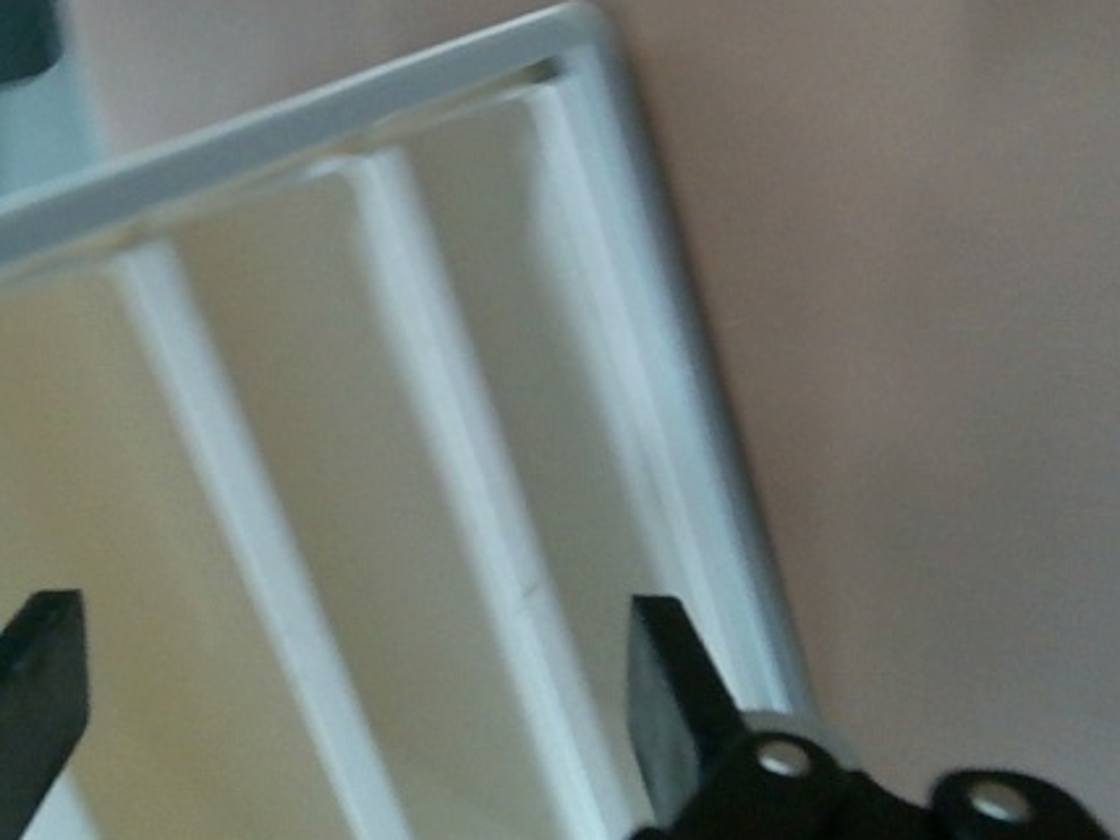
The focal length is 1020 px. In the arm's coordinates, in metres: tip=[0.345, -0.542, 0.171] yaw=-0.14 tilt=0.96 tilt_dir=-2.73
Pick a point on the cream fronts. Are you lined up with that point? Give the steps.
Cream fronts: at (255, 422)
Where the gripper would land if it went straight down: (910, 282)
Error right in the image ≈ -0.085 m
Error up in the image ≈ -0.020 m
Image right, in the arm's axes = (cos(yaw), sin(yaw)) = (cos(-0.14), sin(-0.14)) = (0.990, -0.140)
Image up, in the arm's axes = (-sin(yaw), cos(yaw)) = (0.140, 0.990)
Move = error right * image right + error up * image up = -0.085 * (0.990, -0.140) + (-0.020) * (0.140, 0.990) = (-0.087, -0.008) m
Target = tip + move = (0.345, -0.542) + (-0.087, -0.008) = (0.258, -0.550) m
Length of the move = sqrt((-0.087)^2 + (-0.008)^2) = 0.087 m
Lined up (within 0.02 m)? 0.087 >= 0.02, so no
